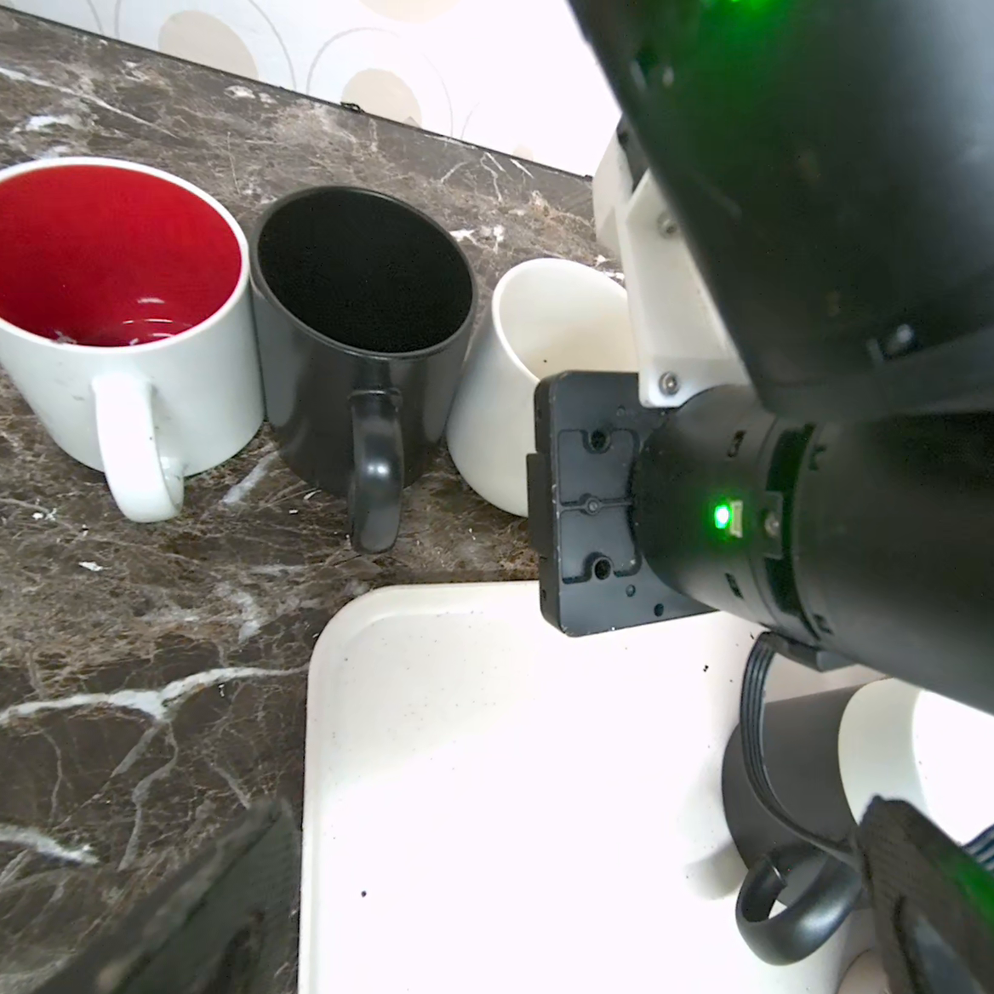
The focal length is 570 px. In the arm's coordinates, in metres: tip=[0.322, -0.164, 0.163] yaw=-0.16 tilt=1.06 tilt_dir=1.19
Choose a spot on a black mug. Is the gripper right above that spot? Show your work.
Black mug: at (364, 282)
Where the gripper would land: (428, 873)
Error right in the image ≈ -0.065 m
Error up in the image ≈ 0.210 m
Image right, in the arm's axes = (cos(yaw), sin(yaw)) = (cos(-0.16), sin(-0.16)) = (0.987, -0.159)
Image up, in the arm's axes = (-sin(yaw), cos(yaw)) = (0.159, 0.987)
Move = error right × image right + error up × image up = -0.065 × (0.987, -0.159) + 0.210 × (0.159, 0.987) = (-0.031, 0.218) m
Goal = tip + move = (0.322, -0.164) + (-0.031, 0.218) = (0.291, 0.054) m
Length of the move = √((-0.031)² + 0.218²) = 0.220 m
Lined up (within 0.02 m)? 0.220 ≥ 0.02, so no
